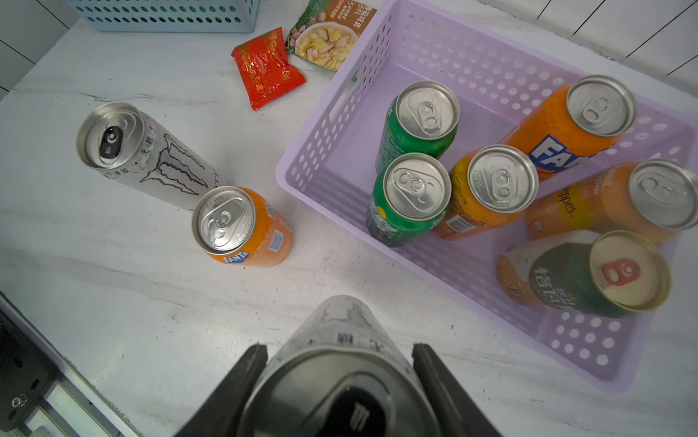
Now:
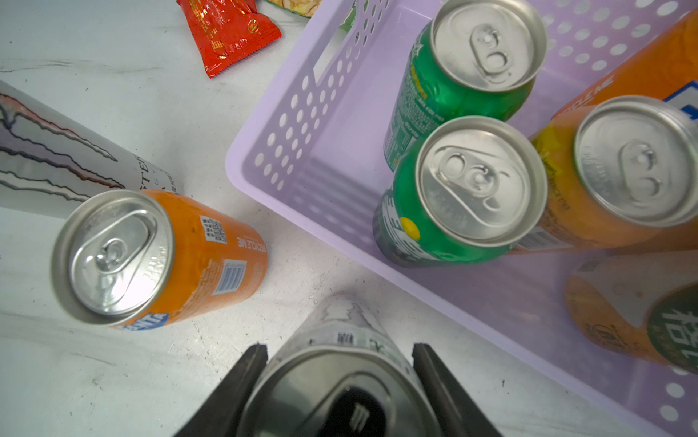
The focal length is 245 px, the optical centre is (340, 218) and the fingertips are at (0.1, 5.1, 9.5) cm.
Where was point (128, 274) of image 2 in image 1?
[231, 230]
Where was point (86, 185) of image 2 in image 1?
[191, 183]
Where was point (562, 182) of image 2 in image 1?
[463, 189]
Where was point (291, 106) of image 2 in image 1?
[314, 138]
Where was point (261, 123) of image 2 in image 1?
[297, 149]
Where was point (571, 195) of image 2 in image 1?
[467, 196]
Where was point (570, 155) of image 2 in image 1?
[466, 175]
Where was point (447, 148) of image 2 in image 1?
[401, 169]
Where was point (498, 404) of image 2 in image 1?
[448, 341]
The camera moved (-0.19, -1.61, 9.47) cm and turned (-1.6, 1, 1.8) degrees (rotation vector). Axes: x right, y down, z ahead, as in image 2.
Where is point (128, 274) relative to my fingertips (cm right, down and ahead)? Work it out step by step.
Match in image 1: (231, 230)
Lens distortion: small
Corrected for the turn = (231, 230) rotated by (1.6, -1, -1.8) degrees = (226, 227)
Parallax in x = 226 - 128 = 98 px
Pixels from centre = 226 - 340 = -114 px
Depth = (focal length * move right - pixels from centre * move ahead) / parallax = (245 * (-0.19) - (-114) * 9.47) / 98 = (-46.55 - (-1079.58)) / 98 = 1033.03 / 98 = 10.5 cm
Right of the camera = (x - centre x) * depth / focal length = (128 - 340) * 10.5 / 245 = -9.1 cm
Down from the camera = (y - centre y) * depth / focal length = (274 - 218) * 10.5 / 245 = 2.4 cm
From the fingertips = (right, down, depth) - fingertips = (-9.1, 2.4, 10.5) - (0.1, 5.1, 9.5) = (-9.2, -2.7, 1.0) cm
Would the fingertips close on that exact spot? no
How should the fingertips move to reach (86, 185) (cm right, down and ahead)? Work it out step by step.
Match in image 1: (191, 183)
Lens distortion: small
Corrected for the turn = (191, 183) rotated by (1.6, -1, -1.8) degrees = (183, 180)
Parallax in x = 183 - 86 = 97 px
Pixels from centre = 183 - 340 = -157 px
Depth = (focal length * move right - pixels from centre * move ahead) / parallax = (245 * (-0.19) - (-157) * 9.47) / 97 = (-46.55 - (-1486.79)) / 97 = 1440.24 / 97 = 14.8 cm
Right of the camera = (x - centre x) * depth / focal length = (86 - 340) * 14.8 / 245 = -15.3 cm
Down from the camera = (y - centre y) * depth / focal length = (185 - 218) * 14.8 / 245 = -2.0 cm
From the fingertips = (right, down, depth) - fingertips = (-15.3, -2.0, 14.8) - (0.1, 5.1, 9.5) = (-15.4, -7.1, 5.3) cm
Would the fingertips close on that exact spot? no
